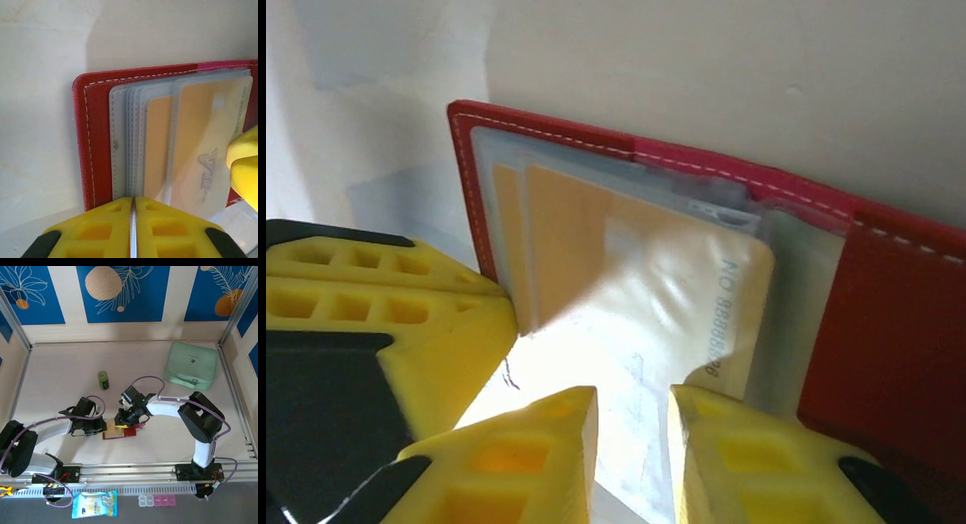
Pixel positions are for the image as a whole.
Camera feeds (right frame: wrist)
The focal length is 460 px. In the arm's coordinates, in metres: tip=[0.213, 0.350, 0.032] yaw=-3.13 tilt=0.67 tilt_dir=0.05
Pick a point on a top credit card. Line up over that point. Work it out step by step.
Top credit card: pixel (608, 246)
Spot straight below the gripper: (653, 388)
Gap right in the image: about -0.012 m
Gap up in the image: about 0.031 m
Image right, in the arm's axes = (cos(yaw), sin(yaw)) = (cos(-3.13), sin(-3.13)) = (-1.000, -0.012)
Image up, in the arm's axes = (-sin(yaw), cos(yaw)) = (0.012, -1.000)
Move = gap right * image right + gap up * image up = -0.012 * (-1.000, -0.012) + 0.031 * (0.012, -1.000) = (0.012, -0.031) m
Target = tip + move = (0.213, 0.350) + (0.012, -0.031) = (0.225, 0.319) m
Length of the move = sqrt(0.012^2 + (-0.031)^2) = 0.033 m
Lined up before the move (within 0.02 m)? 0.033 >= 0.02, so no
